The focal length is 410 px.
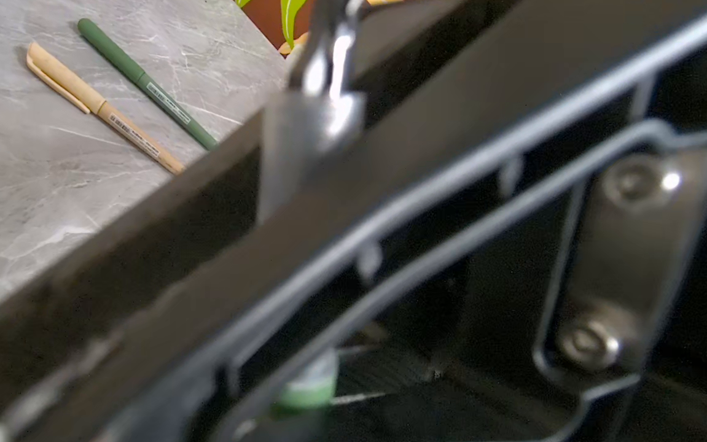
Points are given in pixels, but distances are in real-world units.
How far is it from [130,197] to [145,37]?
0.180m

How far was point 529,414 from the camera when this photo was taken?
0.210 ft

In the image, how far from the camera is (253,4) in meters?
0.597

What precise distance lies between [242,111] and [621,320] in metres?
0.418

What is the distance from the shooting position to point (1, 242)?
19.4 cm

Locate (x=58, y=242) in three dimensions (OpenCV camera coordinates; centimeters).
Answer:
(-17.7, 1.1, 21.8)

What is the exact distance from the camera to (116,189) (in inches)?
10.53

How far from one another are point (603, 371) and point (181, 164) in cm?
31.6

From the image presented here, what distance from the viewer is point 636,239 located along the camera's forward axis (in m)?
0.058

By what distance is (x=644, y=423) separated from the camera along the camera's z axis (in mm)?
69

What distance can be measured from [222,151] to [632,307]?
55mm

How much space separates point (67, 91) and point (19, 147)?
0.062 metres

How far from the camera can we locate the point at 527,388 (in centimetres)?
6.5

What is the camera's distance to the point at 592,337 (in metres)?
0.063

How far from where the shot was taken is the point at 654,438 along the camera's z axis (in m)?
0.069

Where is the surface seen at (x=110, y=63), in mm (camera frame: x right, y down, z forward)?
(-203, -123, 324)

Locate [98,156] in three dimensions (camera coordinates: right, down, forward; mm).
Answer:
(-182, -44, 270)
